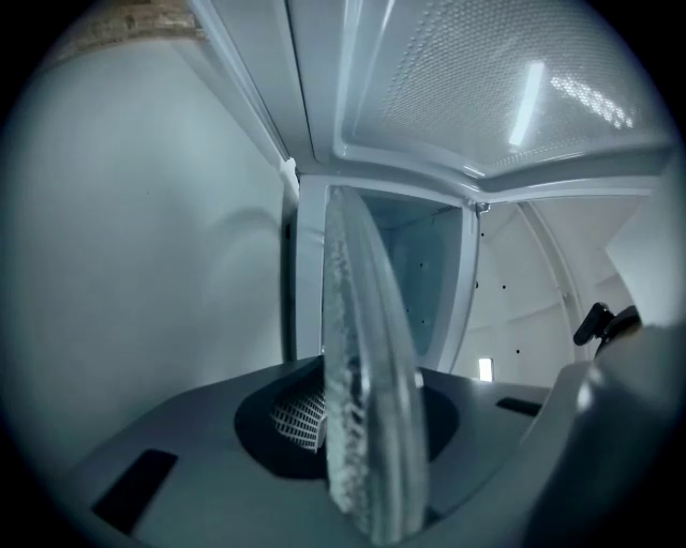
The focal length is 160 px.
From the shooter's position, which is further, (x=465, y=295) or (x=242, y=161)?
(x=465, y=295)

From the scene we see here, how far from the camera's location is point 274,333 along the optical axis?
15.4 centimetres

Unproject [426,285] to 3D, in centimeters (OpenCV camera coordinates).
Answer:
(15.3, 2.2, 28.5)

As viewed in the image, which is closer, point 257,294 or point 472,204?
point 257,294

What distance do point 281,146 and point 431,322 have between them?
0.304m

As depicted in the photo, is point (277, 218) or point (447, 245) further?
point (447, 245)

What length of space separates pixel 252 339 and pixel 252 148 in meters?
0.137

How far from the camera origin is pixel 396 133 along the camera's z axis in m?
0.087

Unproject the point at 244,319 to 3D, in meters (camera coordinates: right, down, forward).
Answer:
(-0.069, 0.032, 0.099)

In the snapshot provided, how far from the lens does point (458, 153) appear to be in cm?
9.2

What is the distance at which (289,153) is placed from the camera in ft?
0.349

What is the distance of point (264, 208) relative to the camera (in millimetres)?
120

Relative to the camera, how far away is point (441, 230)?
0.221 metres

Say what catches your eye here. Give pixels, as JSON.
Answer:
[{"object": "clear round glass turntable plate", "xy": [369, 352]}]

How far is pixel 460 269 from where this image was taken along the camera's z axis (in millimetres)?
183

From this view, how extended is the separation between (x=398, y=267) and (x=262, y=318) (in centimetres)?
34.3

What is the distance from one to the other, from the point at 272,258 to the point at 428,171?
16.3cm

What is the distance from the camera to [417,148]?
3.91 inches
